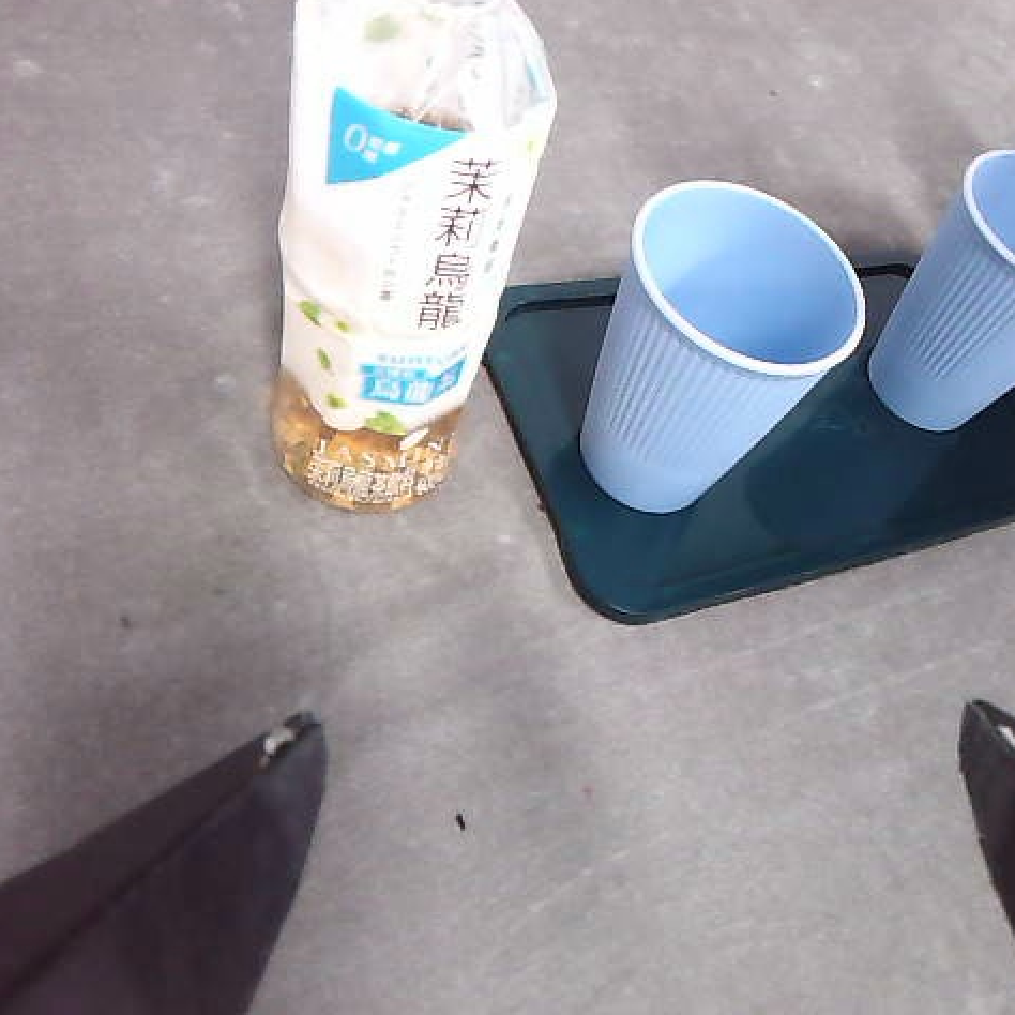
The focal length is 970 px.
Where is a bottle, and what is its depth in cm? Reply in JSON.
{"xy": [422, 84], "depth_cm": 23.1}
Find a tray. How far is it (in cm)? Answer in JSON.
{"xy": [846, 489], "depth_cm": 42.6}
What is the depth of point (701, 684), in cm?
35.9
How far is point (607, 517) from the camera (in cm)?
37.8
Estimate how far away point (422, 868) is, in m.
0.298
